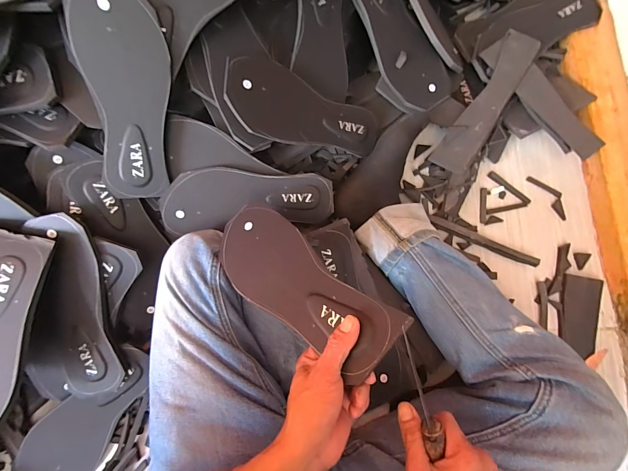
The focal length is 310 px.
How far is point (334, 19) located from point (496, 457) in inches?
23.90

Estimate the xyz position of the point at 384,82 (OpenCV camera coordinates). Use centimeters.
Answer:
(11.5, -25.0, 50.6)

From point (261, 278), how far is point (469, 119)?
443 millimetres

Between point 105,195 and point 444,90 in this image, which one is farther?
point 444,90

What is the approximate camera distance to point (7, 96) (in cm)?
37.7

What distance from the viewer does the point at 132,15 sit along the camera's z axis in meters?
0.35

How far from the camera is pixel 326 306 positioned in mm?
317

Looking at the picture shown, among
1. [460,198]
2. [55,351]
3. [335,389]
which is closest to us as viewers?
[335,389]

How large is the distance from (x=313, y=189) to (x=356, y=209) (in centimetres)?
7.3

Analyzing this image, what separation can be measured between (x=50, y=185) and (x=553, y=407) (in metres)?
0.66

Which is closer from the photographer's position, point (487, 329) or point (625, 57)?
point (487, 329)

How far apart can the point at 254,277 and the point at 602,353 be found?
561 millimetres

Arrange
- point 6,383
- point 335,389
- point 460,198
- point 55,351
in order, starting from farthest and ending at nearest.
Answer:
point 460,198 → point 55,351 → point 6,383 → point 335,389

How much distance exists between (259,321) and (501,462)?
312mm

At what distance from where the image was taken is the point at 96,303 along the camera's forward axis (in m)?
0.42

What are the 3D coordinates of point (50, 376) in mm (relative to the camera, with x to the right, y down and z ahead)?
(-369, 197, 434)

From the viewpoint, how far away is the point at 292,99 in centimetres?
45.5

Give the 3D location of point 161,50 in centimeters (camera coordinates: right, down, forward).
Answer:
(-18.4, -22.4, 37.6)

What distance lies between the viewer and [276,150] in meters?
0.50

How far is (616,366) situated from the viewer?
1.670ft

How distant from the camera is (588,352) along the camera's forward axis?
1.647 ft

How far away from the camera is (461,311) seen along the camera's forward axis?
0.41m

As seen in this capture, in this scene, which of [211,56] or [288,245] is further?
[211,56]
